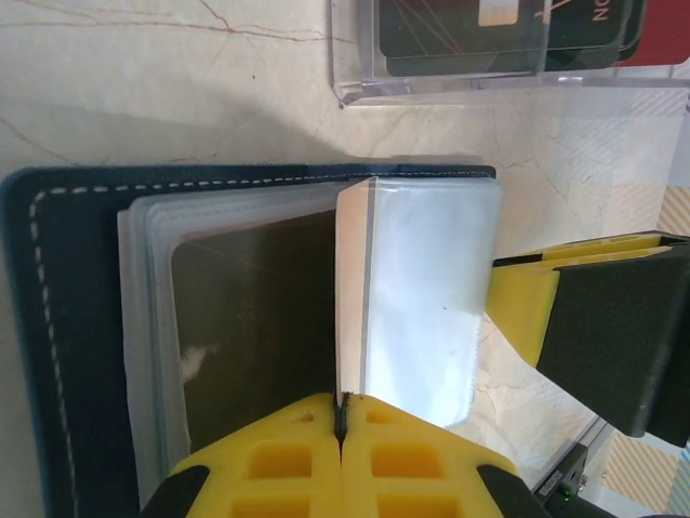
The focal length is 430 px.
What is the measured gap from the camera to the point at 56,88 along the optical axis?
0.068 m

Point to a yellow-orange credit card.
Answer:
(352,291)

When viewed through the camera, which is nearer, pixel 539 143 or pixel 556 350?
pixel 556 350

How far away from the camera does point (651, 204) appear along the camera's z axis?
0.451m

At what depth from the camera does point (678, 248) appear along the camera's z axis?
0.440 ft

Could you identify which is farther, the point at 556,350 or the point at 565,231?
the point at 565,231

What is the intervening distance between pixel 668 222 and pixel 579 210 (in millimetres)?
388

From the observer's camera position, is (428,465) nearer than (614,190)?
Yes

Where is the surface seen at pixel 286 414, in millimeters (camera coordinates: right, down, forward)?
(-11, 29, 78)

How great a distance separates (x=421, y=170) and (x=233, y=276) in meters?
0.079

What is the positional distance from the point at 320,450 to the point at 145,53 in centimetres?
7.6

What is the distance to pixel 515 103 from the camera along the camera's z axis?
18.3 centimetres

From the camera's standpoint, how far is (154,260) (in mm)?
78

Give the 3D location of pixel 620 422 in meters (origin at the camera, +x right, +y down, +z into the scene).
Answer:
(0.085, 0.051, 0.132)

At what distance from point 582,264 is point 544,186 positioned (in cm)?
10.1

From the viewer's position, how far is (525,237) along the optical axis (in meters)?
0.222

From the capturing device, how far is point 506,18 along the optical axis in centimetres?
9.9

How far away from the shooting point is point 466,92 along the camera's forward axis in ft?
0.507
